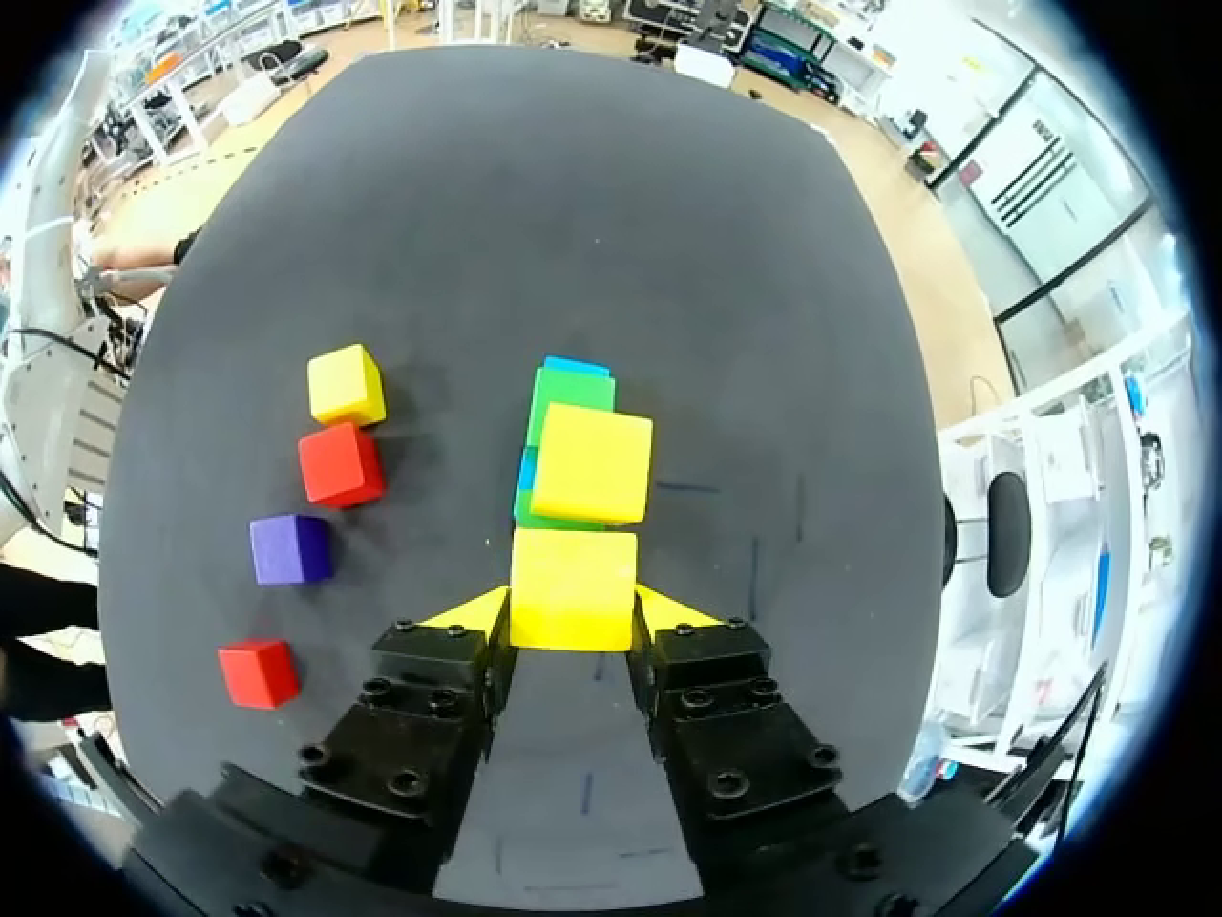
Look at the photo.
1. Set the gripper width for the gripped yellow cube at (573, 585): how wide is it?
Just about 32 millimeters.
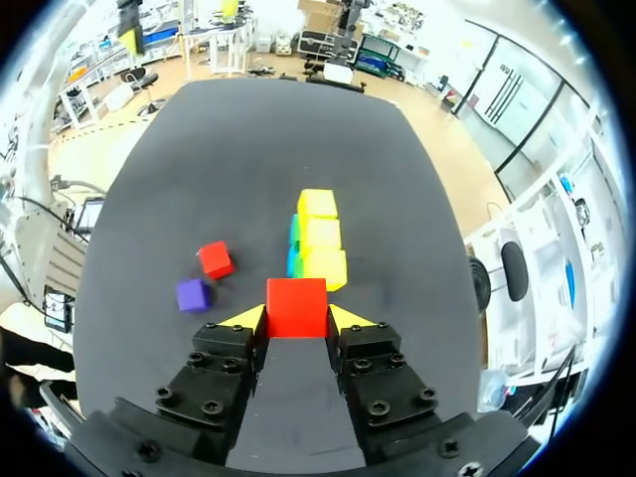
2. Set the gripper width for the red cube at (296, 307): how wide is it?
Just about 31 millimeters.
